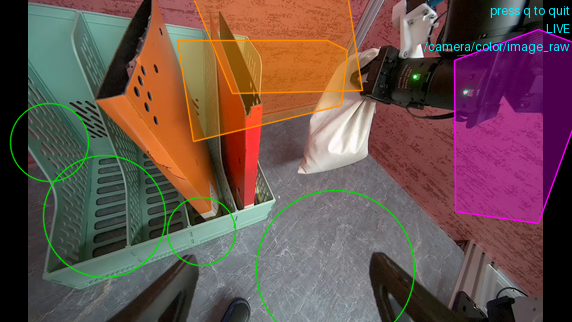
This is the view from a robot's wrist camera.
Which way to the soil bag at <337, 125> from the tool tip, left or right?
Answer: right
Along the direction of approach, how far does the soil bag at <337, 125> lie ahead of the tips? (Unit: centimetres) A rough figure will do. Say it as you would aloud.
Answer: twenty-seven centimetres
